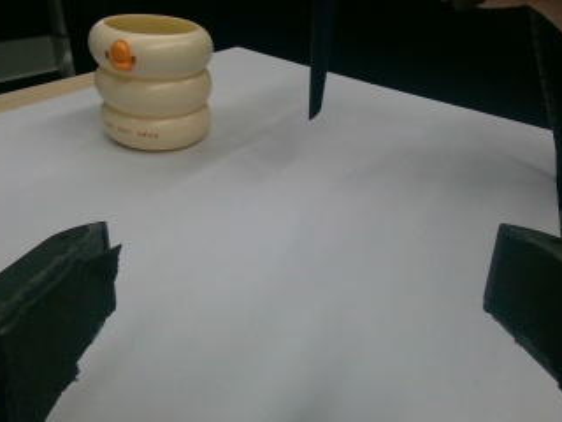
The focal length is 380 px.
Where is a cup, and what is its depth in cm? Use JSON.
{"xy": [150, 48], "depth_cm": 29.1}
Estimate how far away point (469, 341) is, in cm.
21.4
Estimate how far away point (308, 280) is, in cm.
23.8
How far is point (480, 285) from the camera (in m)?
0.251
